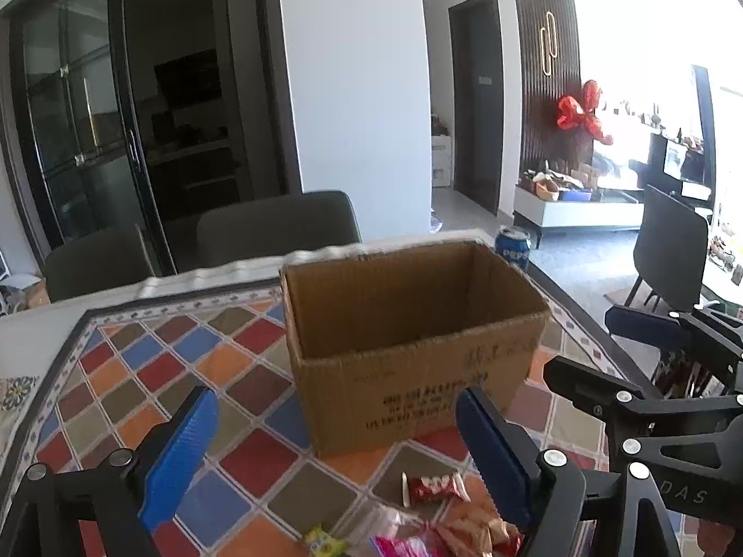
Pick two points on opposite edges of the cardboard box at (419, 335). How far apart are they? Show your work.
Physical size ≈ 19.7 cm
Opposite edges: (406, 249), (434, 430)
Size in pixels = √((434 − 406)² + (430 − 249)²) = 183 px
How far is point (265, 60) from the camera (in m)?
1.10
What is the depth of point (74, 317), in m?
0.59
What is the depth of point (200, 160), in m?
2.88
